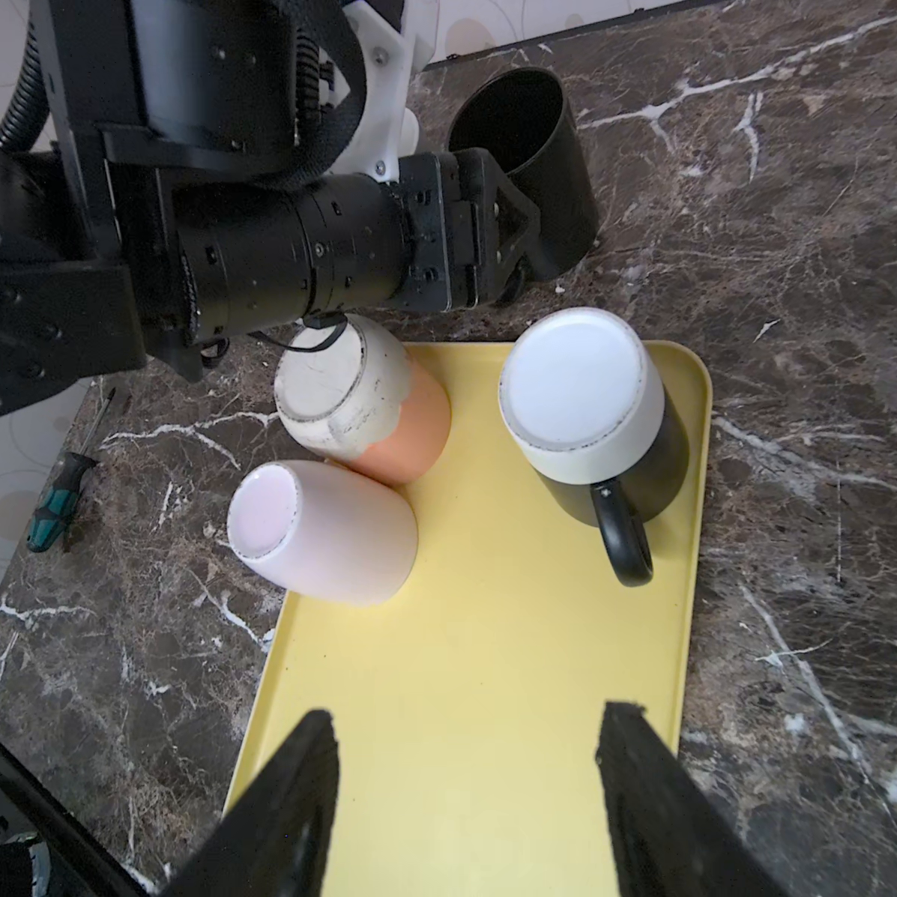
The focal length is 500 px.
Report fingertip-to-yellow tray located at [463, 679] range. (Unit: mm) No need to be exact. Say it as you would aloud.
Two hundred twenty-nine millimetres.
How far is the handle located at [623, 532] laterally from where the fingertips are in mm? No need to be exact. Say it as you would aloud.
Seventy-four millimetres right.
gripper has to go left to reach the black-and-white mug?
No.
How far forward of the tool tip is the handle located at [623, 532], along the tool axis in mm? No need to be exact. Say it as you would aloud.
One hundred thirty-one millimetres.
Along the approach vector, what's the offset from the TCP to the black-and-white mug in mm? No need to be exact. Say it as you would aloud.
One hundred thirty-seven millimetres.
